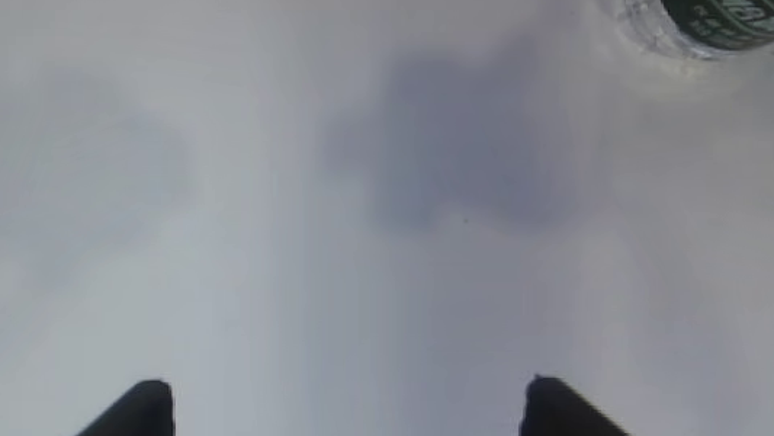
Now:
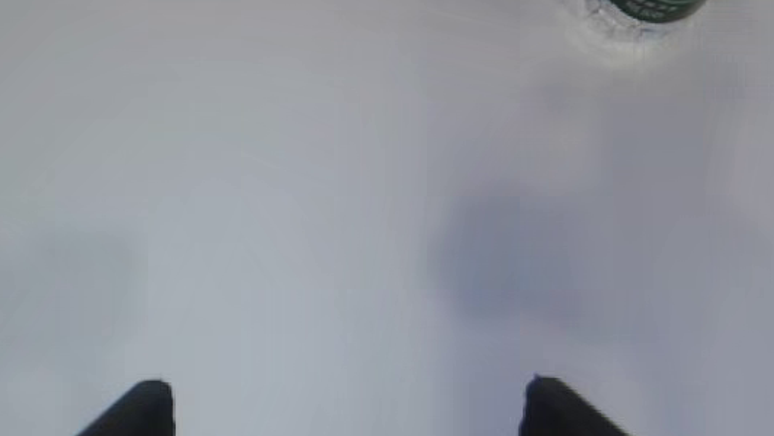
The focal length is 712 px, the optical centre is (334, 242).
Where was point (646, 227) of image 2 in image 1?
[668, 325]
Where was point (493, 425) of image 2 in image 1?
out of view
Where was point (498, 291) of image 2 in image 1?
[469, 409]
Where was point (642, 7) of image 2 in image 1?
[714, 33]
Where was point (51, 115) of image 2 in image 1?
out of view
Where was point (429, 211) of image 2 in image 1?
[383, 298]
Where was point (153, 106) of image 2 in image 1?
out of view
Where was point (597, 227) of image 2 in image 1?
[605, 324]
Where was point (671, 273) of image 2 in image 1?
[692, 388]
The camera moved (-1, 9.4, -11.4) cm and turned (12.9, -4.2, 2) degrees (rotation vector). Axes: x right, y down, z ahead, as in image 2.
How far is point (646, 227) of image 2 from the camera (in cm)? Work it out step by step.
In image 1: (668, 325)
Lens distortion: small
With the camera's turn undone = (668, 325) rotated by (-12.9, 4.2, -2) degrees = (760, 488)
Shift in y = 488 − 227 = 261 px
Pixels from centre = 488 − 242 = 246 px
Depth = (focal length × move down − pixels from centre × move ahead) / shift = (712 × 9.4 − 246 × (-11.4)) / 261 = (6692.8 − (-2804.4)) / 261 = 9497.2 / 261 = 36.4 cm
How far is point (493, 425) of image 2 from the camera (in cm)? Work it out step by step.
In image 1: out of view, so can't triangulate
Depth by eye ≈ 34.6 cm
